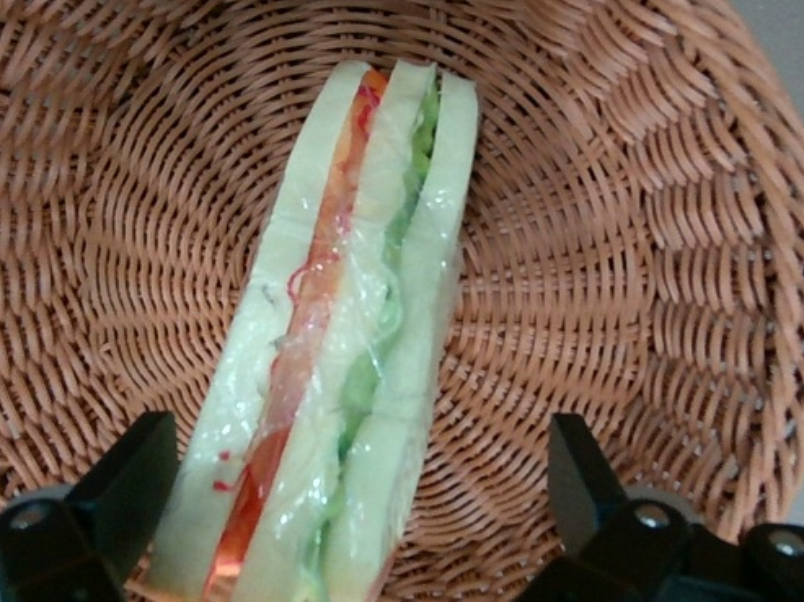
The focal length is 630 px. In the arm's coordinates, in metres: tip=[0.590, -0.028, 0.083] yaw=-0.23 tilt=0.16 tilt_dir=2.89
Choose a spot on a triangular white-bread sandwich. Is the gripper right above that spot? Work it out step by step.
Triangular white-bread sandwich: at (289, 508)
Spot straight below the gripper: (368, 421)
Error right in the picture ≈ -0.008 m
Error up in the picture ≈ -0.002 m
Picture right, in the arm's axes = (cos(yaw), sin(yaw)) = (cos(-0.23), sin(-0.23)) = (0.974, -0.228)
Picture up, in the arm's axes = (-sin(yaw), cos(yaw)) = (0.228, 0.974)
Move = error right * picture right + error up * picture up = -0.008 * (0.974, -0.228) + (-0.002) * (0.228, 0.974) = (-0.008, 0.000) m
Goal = tip + move = (0.590, -0.028) + (-0.008, 0.000) = (0.582, -0.028) m
Distance to move = sqrt((-0.008)^2 + 0.000^2) = 0.008 m
Lined up (within 0.02 m)? 0.008 < 0.02, so yes
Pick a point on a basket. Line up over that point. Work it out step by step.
Basket: at (105, 121)
Spot straight below the gripper: (368, 421)
Error right in the picture ≈ -0.115 m
Error up in the picture ≈ 0.077 m
Picture right, in the arm's axes = (cos(yaw), sin(yaw)) = (cos(-0.23), sin(-0.23)) = (0.974, -0.228)
Picture up, in the arm's axes = (-sin(yaw), cos(yaw)) = (0.228, 0.974)
Move = error right * picture right + error up * picture up = -0.115 * (0.974, -0.228) + 0.077 * (0.228, 0.974) = (-0.094, 0.101) m
Goal = tip + move = (0.590, -0.028) + (-0.094, 0.101) = (0.496, 0.073) m
Distance to move = sqrt((-0.094)^2 + 0.101^2) = 0.138 m
Lined up to begin with (within 0.02 m)? 0.138 >= 0.02, so no
